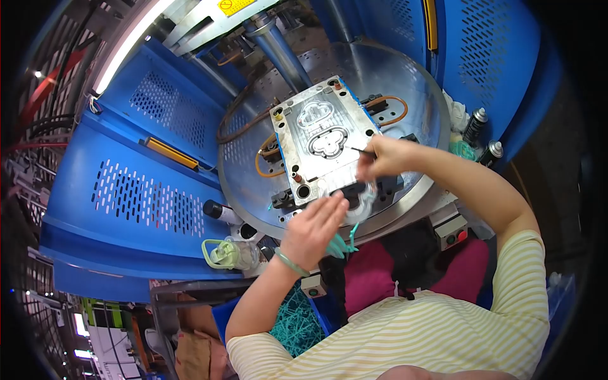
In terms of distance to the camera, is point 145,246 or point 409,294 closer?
point 409,294

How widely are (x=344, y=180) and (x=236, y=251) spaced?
464mm

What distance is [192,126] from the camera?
0.911m

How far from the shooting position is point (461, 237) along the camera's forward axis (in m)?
0.481

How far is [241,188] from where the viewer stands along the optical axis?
0.778 meters

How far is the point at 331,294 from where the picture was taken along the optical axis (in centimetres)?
106.4

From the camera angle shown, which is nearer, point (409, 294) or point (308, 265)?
point (308, 265)

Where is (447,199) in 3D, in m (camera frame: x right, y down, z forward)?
(0.521, 0.012, 0.516)

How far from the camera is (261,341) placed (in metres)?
0.277

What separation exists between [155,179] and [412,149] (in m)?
0.802

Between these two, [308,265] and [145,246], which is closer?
[308,265]

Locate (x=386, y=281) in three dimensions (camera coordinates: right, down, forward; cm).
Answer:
(29.0, 27.3, 53.2)

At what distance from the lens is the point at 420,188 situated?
1.590 ft

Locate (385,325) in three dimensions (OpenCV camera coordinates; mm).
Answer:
(146, 211, 239)

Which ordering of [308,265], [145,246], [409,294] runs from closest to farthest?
[308,265]
[409,294]
[145,246]

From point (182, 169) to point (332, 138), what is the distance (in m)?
0.654

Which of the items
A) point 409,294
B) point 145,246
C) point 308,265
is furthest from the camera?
point 145,246

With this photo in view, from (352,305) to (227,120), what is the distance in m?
1.085

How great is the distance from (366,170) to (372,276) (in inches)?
16.59

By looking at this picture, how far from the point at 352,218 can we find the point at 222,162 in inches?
30.21

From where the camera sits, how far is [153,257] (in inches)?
20.02

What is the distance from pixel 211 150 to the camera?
3.191 ft

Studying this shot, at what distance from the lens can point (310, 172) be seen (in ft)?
1.478
